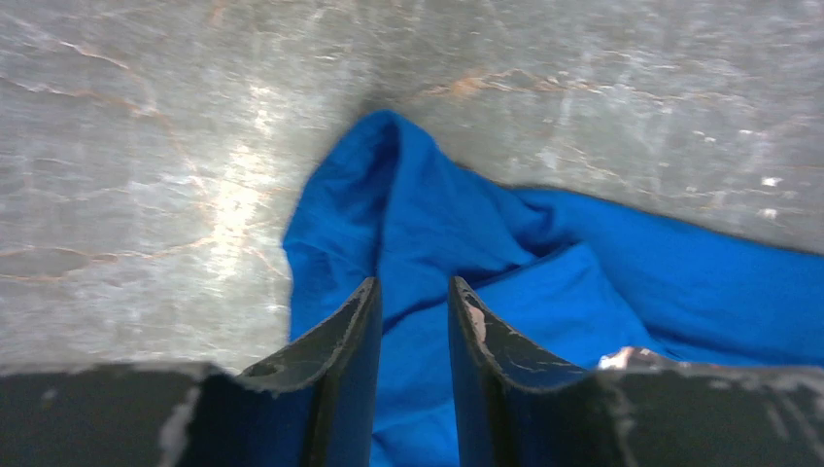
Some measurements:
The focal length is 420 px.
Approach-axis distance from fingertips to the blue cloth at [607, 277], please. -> 71 mm
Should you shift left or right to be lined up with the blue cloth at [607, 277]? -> right
